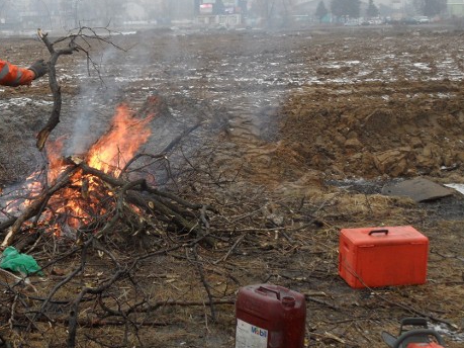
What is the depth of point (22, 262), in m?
4.68
